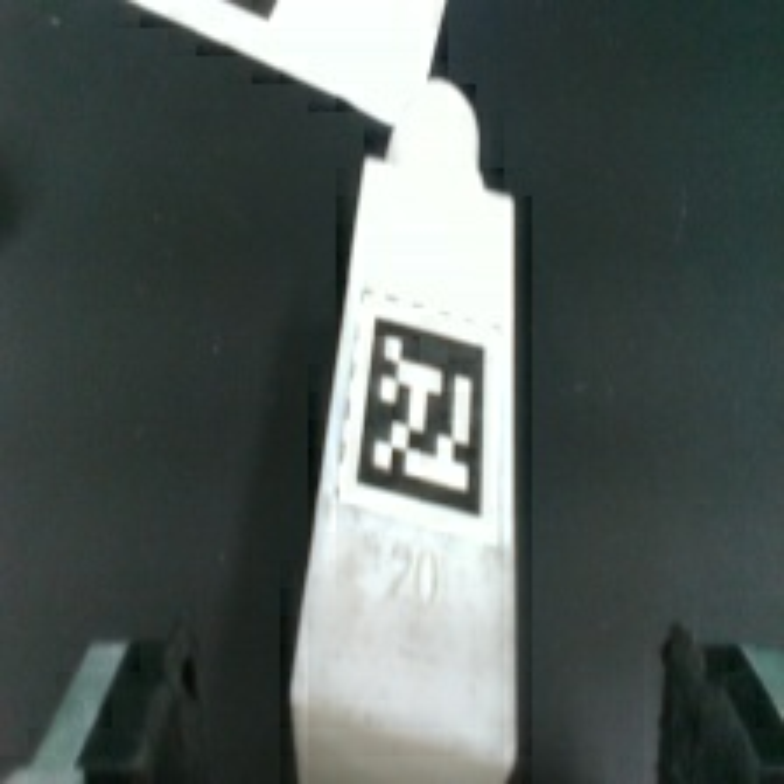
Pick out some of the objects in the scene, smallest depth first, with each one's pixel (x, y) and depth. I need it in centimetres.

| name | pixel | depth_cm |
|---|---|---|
| white rectangular block | [404, 670] | 7.5 |
| white marker card | [421, 421] | 8.9 |

